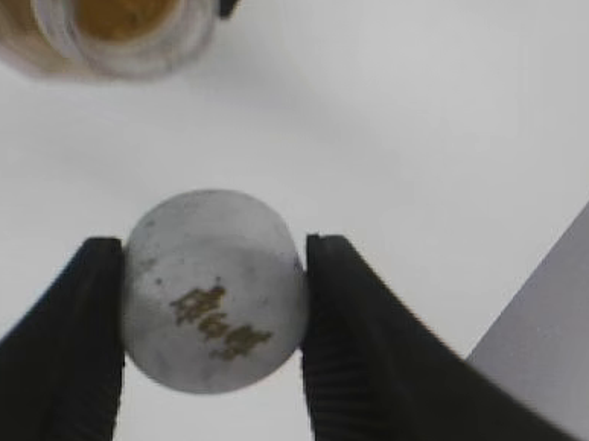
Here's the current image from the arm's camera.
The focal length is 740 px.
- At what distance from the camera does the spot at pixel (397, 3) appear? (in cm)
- approximately 38.5 cm
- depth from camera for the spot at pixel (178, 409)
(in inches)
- approximately 17.7 in
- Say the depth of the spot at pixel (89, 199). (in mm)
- approximately 361 mm
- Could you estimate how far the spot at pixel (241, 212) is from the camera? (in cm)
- approximately 11.8 cm
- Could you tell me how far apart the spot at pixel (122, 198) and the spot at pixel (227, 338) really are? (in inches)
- approximately 10.4 in
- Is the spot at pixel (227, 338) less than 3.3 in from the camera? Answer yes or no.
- no
